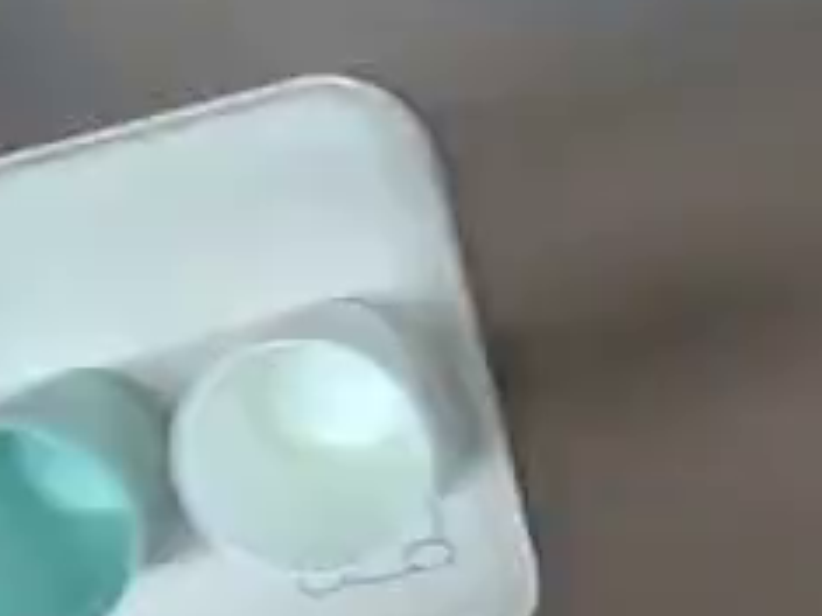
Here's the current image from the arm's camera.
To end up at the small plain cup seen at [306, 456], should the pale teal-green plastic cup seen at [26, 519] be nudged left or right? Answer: Right
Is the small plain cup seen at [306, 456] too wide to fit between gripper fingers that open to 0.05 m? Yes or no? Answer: Yes
